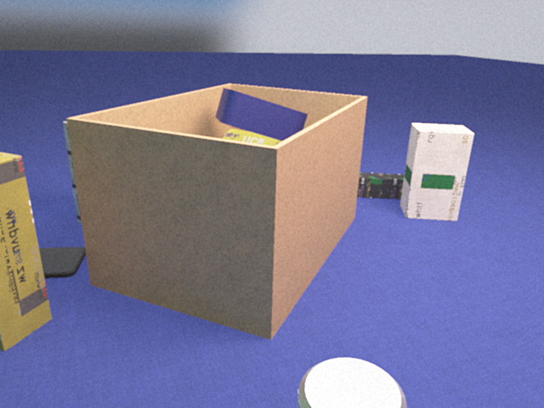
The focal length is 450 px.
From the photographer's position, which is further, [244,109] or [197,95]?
[197,95]

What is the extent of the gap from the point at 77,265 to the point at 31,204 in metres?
0.29

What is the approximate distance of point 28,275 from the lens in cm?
49.0

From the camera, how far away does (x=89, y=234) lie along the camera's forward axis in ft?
1.86

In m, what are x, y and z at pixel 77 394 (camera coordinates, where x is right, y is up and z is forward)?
(-0.182, -0.178, 0.427)

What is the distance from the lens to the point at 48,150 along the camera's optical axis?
3.866 ft

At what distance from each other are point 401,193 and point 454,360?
0.45 m

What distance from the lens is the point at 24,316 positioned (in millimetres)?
494

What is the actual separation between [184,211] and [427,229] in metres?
0.47

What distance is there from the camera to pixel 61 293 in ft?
1.91

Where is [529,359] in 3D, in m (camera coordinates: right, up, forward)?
(0.279, -0.169, 0.482)

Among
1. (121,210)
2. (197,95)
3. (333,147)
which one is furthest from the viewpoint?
(197,95)

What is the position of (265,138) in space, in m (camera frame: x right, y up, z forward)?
(-0.011, 0.109, 0.742)

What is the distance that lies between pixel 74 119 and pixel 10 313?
0.22 meters

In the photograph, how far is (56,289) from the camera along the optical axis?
58.9 cm

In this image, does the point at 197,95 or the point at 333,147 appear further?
the point at 197,95

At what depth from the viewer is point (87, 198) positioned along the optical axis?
54.7 cm

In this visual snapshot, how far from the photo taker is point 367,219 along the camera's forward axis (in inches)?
32.35

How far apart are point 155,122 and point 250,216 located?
10.80 inches

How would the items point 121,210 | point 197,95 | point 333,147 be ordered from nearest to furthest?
1. point 121,210
2. point 333,147
3. point 197,95

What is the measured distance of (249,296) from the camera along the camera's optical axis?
1.627ft

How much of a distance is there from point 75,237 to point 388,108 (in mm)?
1525
